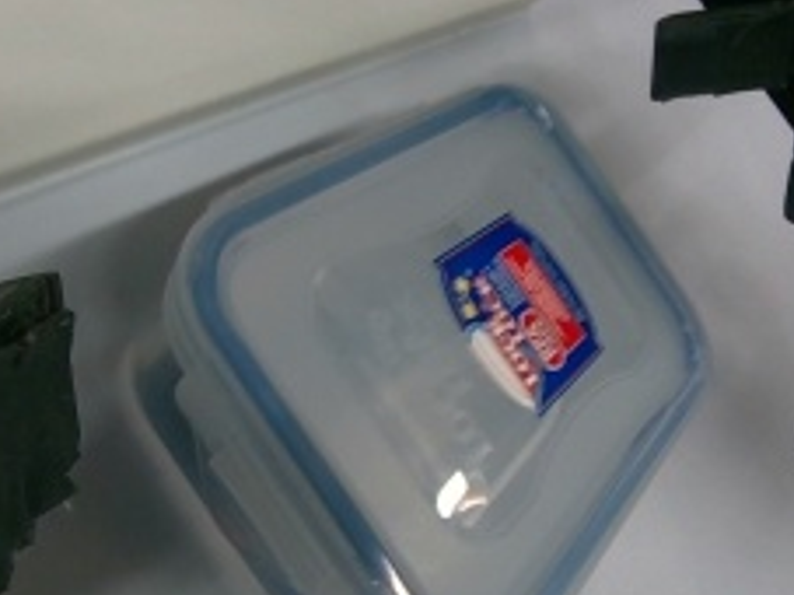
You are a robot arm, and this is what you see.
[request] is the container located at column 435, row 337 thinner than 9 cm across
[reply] Nope.
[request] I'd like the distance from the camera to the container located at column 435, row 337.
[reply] The container located at column 435, row 337 has a depth from the camera of 14.1 cm.
